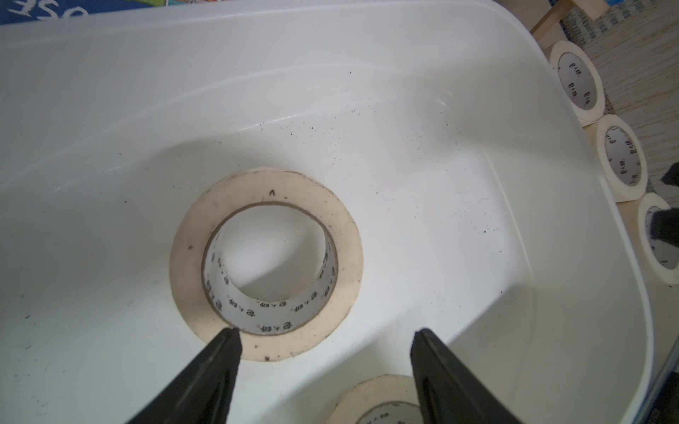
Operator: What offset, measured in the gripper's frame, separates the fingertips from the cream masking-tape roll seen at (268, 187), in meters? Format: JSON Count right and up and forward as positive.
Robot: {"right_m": -0.034, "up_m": 0.040, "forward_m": 0.053}
